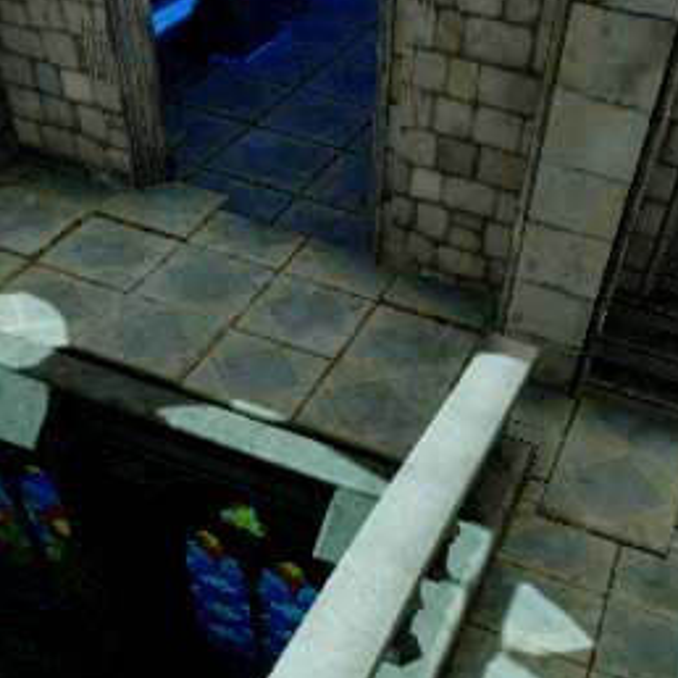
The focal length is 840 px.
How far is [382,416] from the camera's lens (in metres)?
7.10

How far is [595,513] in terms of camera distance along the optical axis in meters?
6.29

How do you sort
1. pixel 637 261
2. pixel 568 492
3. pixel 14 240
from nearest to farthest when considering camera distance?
pixel 568 492 < pixel 637 261 < pixel 14 240

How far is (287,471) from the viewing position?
6.75 metres

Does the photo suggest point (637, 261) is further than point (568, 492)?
Yes

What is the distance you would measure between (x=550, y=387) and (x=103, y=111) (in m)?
5.37

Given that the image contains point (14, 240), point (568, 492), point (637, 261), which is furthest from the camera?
point (14, 240)

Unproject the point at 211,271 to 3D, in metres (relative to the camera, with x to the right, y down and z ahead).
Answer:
(-1.22, -0.58, 8.70)

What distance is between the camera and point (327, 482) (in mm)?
6639

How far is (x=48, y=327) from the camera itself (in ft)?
26.1

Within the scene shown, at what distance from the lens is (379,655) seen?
3319 millimetres

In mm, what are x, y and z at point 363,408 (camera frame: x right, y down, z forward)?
(233, 632, 7172)

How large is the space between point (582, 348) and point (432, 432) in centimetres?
286

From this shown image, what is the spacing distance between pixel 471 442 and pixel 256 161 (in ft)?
21.3

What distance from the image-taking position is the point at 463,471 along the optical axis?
4.40 meters

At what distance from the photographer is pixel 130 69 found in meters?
9.06

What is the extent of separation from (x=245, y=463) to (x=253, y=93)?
636cm

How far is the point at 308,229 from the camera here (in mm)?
9308

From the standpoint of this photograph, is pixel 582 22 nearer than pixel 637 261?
Yes

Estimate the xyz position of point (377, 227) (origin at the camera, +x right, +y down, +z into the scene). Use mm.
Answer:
(414, -1030, 8611)

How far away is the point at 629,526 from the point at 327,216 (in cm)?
489

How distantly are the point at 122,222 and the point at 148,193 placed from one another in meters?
0.58

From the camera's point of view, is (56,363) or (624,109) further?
(56,363)
